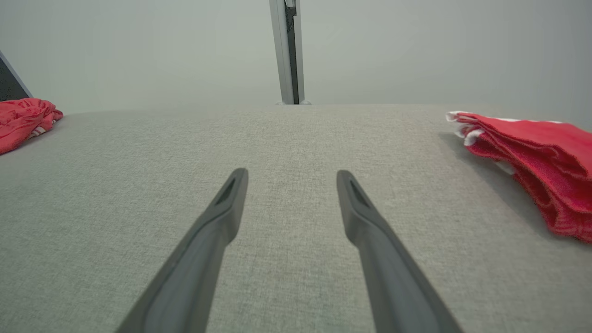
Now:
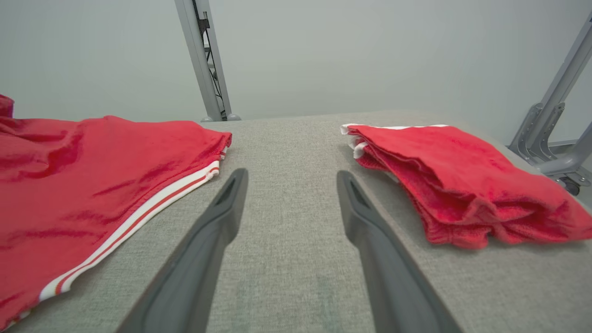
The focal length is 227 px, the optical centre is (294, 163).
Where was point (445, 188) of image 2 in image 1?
[588, 176]
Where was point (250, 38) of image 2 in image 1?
[334, 25]
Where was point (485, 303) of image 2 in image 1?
out of view
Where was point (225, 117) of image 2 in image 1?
[297, 103]
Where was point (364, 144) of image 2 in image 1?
[480, 131]
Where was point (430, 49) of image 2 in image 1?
[531, 42]
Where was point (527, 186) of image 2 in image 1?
out of view
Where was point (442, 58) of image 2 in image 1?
[544, 52]
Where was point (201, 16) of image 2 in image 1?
[290, 4]
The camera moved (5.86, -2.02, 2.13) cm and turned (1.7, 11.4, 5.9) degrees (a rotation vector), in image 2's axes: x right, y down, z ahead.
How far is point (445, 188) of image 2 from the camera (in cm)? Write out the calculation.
Same point in image 1: (588, 176)
Lens distortion: too large to triangulate
Depth by eye ≈ 13.6 cm
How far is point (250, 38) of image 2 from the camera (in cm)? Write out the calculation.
Same point in image 1: (334, 25)
Lens distortion: small
Corrected for the turn = (334, 25) rotated by (-1.7, -11.4, -5.9) degrees = (275, 34)
Disparity in x = 275 - 250 = 25 px
Pixels from centre = 275 - 294 = -19 px
Depth = (focal length · move right - pixels from centre · move ahead) / disparity = (227 · 5.86 - (-19) · 2.13) / 25 = (1330.22 - (-40.47)) / 25 = 1370.69 / 25 = 54.8 cm
